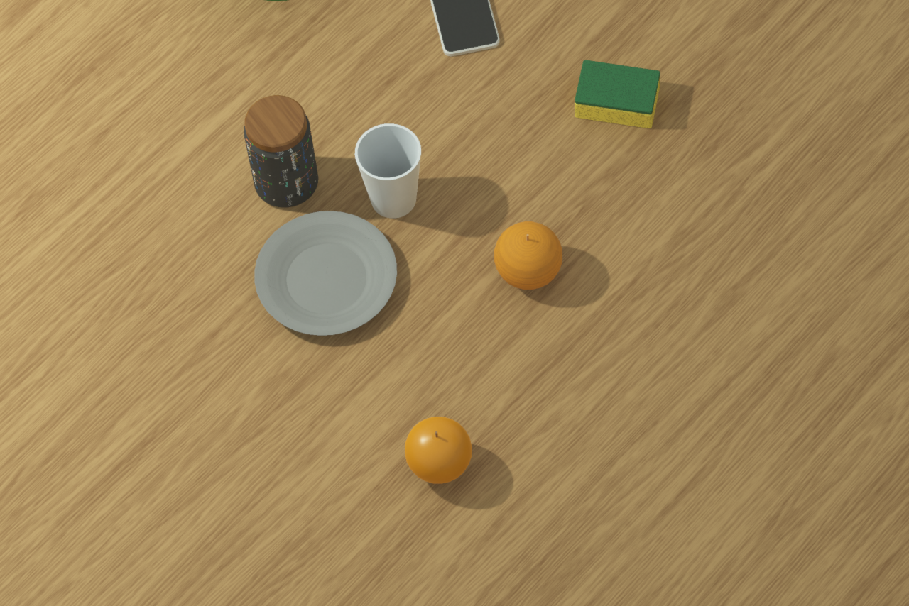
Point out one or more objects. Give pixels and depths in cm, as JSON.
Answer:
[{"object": "cup", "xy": [390, 168], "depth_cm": 319.1}, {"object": "sponge", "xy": [617, 94], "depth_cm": 321.3}]

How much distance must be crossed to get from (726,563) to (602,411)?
0.744ft

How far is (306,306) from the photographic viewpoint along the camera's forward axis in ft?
10.275

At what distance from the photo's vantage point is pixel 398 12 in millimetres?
3328

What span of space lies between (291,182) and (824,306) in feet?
2.049

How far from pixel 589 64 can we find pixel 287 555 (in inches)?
27.50

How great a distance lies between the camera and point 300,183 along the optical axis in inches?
124.41

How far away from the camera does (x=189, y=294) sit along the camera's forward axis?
3150mm

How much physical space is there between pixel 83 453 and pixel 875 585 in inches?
34.77

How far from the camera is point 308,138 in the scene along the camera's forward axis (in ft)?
10.211

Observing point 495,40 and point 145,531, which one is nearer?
point 145,531

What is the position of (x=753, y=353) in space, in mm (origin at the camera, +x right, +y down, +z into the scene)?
(336, 57, 3082)

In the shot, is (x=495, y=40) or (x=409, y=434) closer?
(x=409, y=434)

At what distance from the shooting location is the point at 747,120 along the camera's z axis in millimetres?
3232

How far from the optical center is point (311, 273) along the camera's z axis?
3.152m

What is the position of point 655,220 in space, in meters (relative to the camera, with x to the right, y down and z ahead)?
(0.232, -0.096, 3.172)

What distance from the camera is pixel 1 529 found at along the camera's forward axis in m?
3.017
